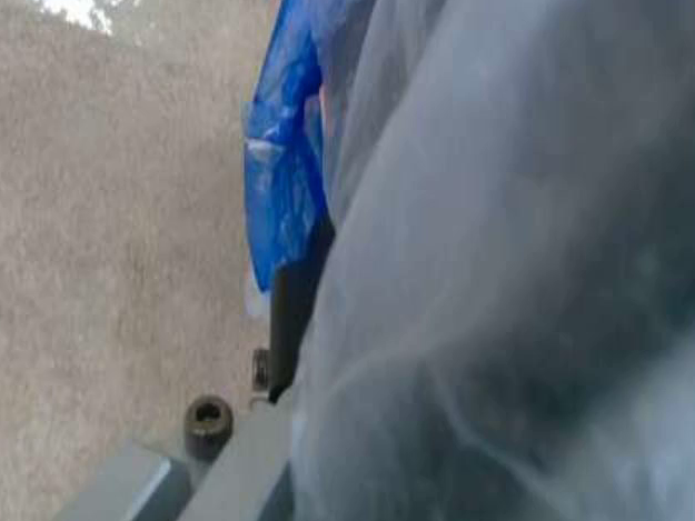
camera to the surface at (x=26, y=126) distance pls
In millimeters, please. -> That's 333 millimeters.
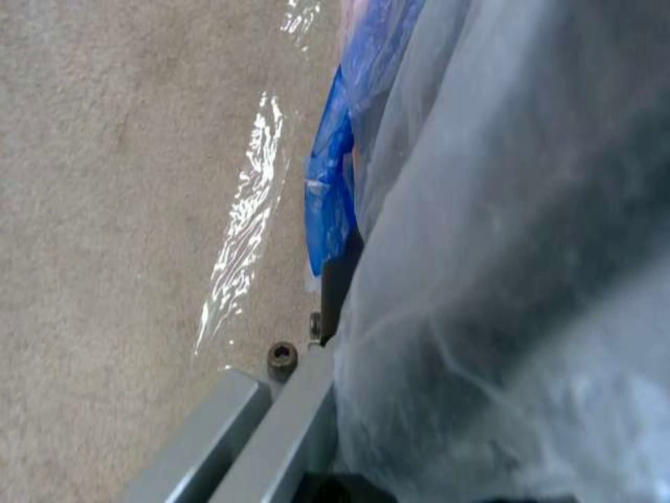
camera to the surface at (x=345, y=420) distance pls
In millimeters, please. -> That's 81 millimeters.
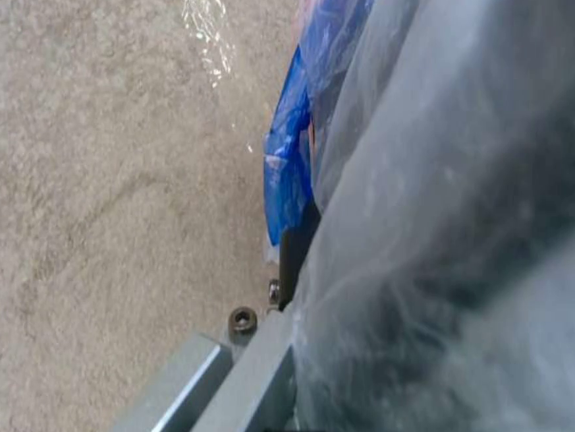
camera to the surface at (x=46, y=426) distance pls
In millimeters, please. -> That's 261 millimeters.
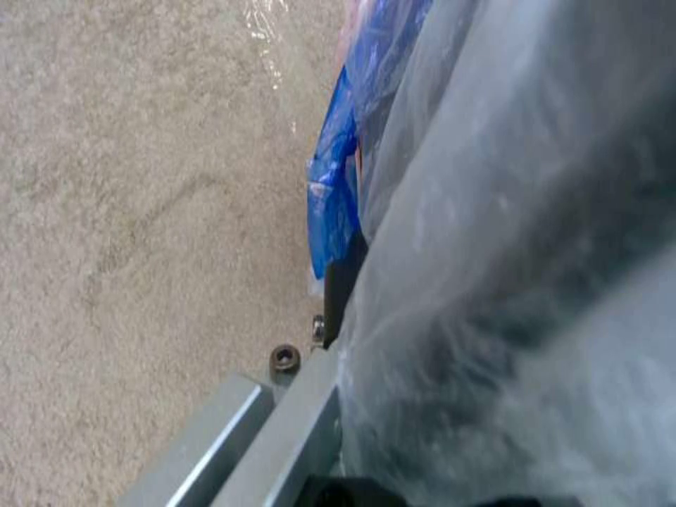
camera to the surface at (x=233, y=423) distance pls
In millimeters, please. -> That's 77 millimeters.
